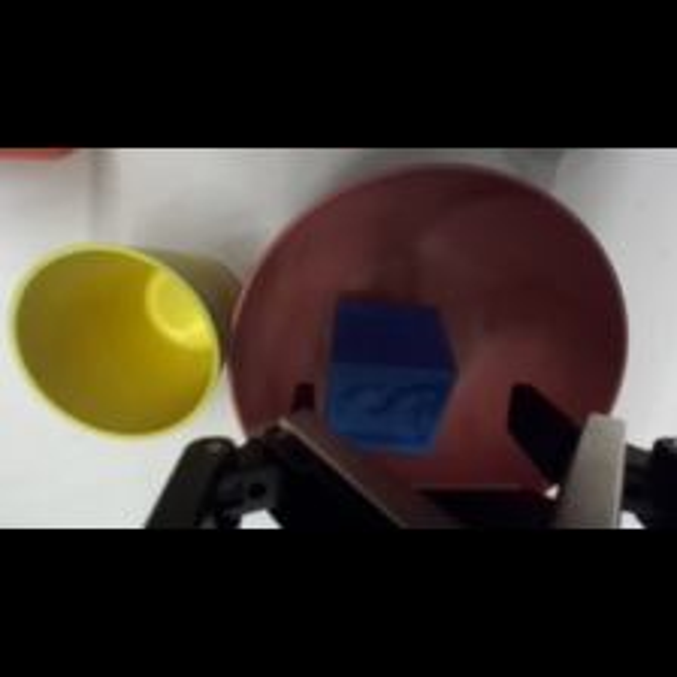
**How far should the jaws open to grab the blue cube at (394, 376)?**
A grasp on the blue cube at (394, 376) requires a jaw opening of about 5.1 cm.

**What is the distance between the camera and the yellow cup at (131, 343)?**
From where the picture was taken, the yellow cup at (131, 343) is about 19.4 cm away.

**What is the depth value of the pink bowl at (524, 291)?**
The z-distance from the camera to the pink bowl at (524, 291) is 19.0 cm.

**The blue cube at (394, 376) — real length?**
In real life, the blue cube at (394, 376) is about 7.2 cm long.

